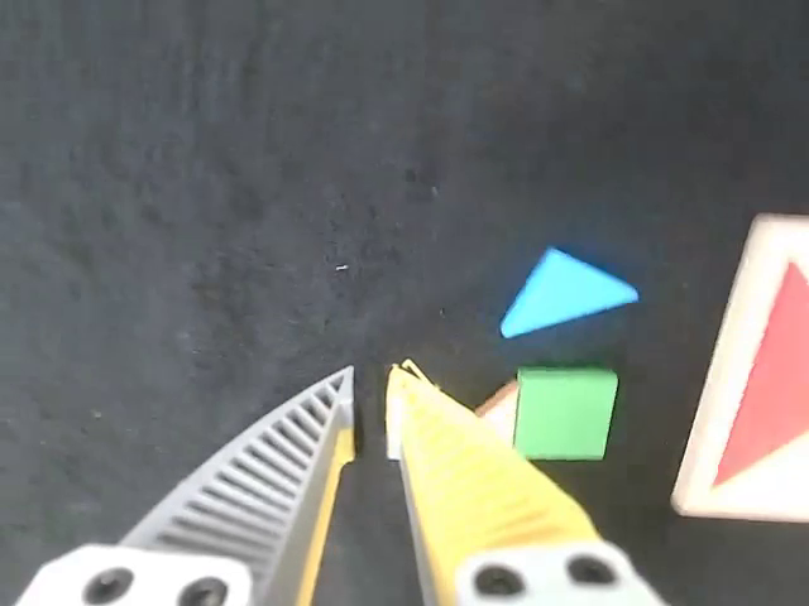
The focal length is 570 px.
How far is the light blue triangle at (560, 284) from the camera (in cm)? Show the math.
Actual size ≈ 2.6 cm
Edge pixels: (550, 247), (571, 320)
Size in the image = √((571 - 550)² + (320 - 247)²) = 76 px
Distance = focal length · actual size / size in the image = 570 · 2.6 / 76 = 19.5 cm
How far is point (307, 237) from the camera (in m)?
0.191
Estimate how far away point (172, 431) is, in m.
0.221
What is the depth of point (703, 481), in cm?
22.8
